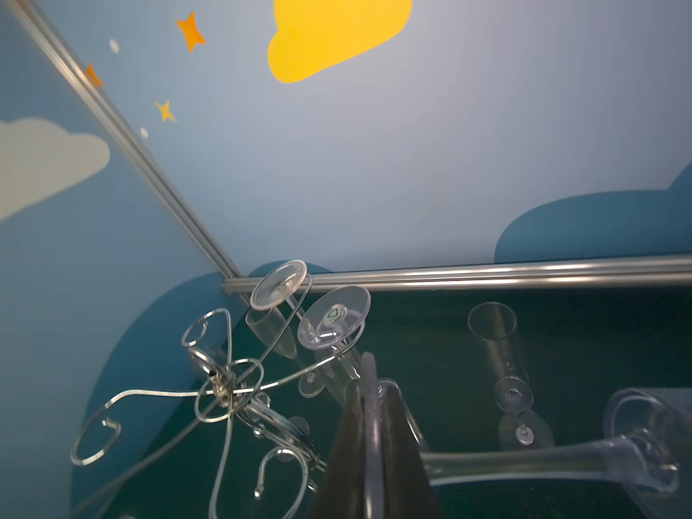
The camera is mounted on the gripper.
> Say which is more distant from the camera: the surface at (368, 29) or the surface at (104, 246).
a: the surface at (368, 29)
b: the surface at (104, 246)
b
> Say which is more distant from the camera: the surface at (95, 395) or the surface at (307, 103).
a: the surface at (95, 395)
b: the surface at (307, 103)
a
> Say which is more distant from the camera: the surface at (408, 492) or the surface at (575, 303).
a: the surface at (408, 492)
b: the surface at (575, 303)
b
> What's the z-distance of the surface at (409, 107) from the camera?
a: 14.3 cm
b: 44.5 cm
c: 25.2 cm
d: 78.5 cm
b
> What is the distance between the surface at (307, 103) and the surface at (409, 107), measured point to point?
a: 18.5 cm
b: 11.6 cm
a
